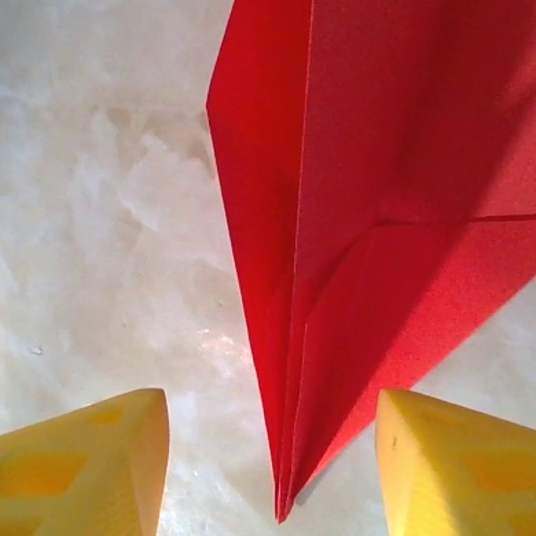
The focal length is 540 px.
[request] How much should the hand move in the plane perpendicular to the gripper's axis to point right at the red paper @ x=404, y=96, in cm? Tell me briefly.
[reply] Translate 3.3 cm to the right and 4.0 cm up.
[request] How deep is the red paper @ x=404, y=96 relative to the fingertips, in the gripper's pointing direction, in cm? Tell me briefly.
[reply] The red paper @ x=404, y=96: 6.2 cm.
